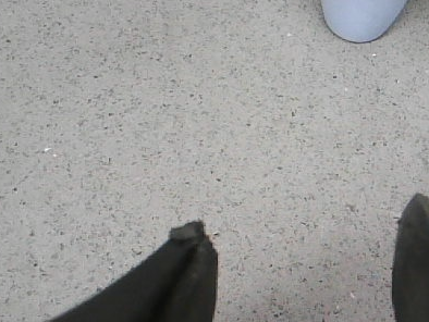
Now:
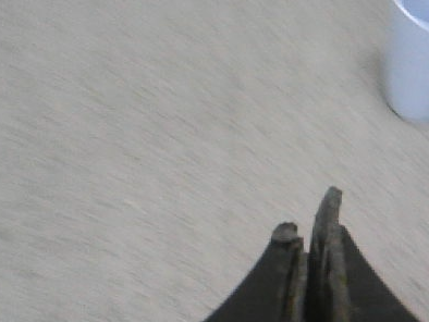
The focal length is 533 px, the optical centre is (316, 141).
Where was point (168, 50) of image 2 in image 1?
out of view
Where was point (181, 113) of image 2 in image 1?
[95, 45]
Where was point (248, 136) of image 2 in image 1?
[172, 67]
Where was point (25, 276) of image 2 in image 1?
out of view
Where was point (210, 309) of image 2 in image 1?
[139, 254]
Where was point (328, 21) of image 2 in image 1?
out of view
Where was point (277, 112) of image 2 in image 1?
[203, 38]
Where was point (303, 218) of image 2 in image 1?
[235, 152]
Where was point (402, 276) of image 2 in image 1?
[340, 205]
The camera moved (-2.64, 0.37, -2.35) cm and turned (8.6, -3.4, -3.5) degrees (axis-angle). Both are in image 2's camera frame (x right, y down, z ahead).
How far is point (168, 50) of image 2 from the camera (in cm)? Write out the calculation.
In image 1: out of view, so can't triangulate
Estimated depth ≈ 48.6 cm
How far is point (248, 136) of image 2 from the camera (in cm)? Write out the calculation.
In image 1: (172, 67)
Lens distortion: small
Corrected for the turn = (172, 67) rotated by (-8.6, 3.4, 3.5) degrees = (209, 140)
Disparity in x = 209 - 248 = -39 px
Pixels from centre = 209 - 316 = -107 px
Depth = (focal length × move right - pixels from centre × move ahead) / disparity = (533 × (-2.64) - (-107) × (-2.35)) / (-39) = (-1407.12 - 251.45) / (-39) = -1658.57 / (-39) = 42.5 cm
